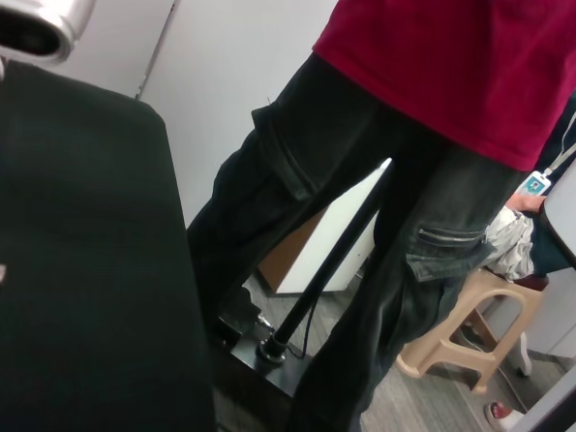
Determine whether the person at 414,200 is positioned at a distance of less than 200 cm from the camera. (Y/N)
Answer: Y
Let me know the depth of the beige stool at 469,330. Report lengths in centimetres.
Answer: Around 199.9 cm
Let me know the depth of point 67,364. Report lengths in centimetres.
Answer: Around 37.7 cm
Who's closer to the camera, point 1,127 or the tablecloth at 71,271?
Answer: The tablecloth at 71,271
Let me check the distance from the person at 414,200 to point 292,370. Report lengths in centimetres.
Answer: Around 60.1 cm
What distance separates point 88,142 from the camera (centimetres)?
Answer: Around 60.4 cm
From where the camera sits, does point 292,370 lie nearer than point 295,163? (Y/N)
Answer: N
